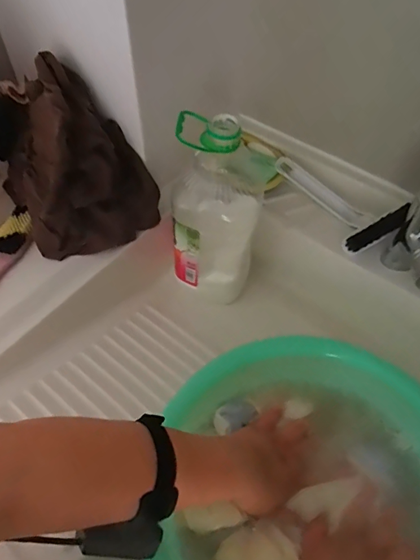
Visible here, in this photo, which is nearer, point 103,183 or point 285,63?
point 103,183

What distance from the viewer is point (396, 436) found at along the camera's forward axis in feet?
1.70

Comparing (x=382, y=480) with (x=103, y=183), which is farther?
(x=103, y=183)

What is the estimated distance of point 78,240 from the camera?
58.3 centimetres

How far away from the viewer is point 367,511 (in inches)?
18.84

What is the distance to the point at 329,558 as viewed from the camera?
1.414 feet

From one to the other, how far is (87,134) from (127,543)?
1.518 ft

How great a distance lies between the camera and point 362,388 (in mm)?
549

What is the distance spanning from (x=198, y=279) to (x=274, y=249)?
0.423ft

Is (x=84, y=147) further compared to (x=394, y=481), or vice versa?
(x=84, y=147)

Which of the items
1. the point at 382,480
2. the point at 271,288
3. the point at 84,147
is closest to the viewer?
the point at 382,480

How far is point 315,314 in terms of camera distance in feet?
2.17

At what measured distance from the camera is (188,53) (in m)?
0.64

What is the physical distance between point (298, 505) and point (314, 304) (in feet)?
0.94

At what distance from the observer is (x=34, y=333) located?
54.6 centimetres

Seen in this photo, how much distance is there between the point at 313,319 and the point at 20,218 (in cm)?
45.1

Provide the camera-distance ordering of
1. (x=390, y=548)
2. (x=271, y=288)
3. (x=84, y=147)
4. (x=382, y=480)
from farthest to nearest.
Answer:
(x=271, y=288)
(x=84, y=147)
(x=382, y=480)
(x=390, y=548)

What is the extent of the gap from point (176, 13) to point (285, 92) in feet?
0.70

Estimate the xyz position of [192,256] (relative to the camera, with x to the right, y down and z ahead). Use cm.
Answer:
(-2.4, -3.3, 60.8)

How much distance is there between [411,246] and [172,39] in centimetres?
44.1

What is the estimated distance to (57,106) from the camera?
535mm

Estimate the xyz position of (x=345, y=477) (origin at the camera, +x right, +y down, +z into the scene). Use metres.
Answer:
(0.158, 0.232, 0.503)

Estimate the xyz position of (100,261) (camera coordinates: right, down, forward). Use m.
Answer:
(-0.153, -0.026, 0.601)
